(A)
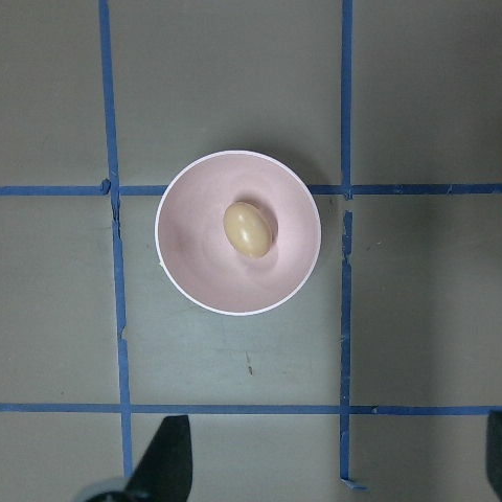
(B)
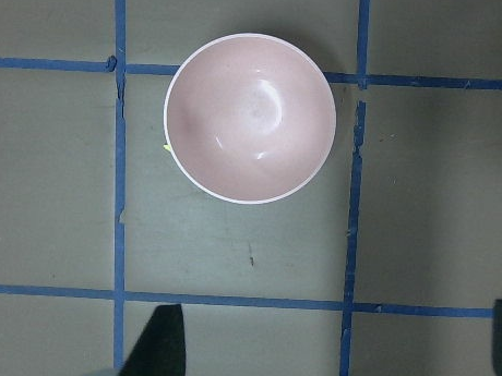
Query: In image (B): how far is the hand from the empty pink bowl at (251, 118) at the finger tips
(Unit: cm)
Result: 35.1 cm.
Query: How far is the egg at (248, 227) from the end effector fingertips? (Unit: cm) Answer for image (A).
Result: 31.6 cm.
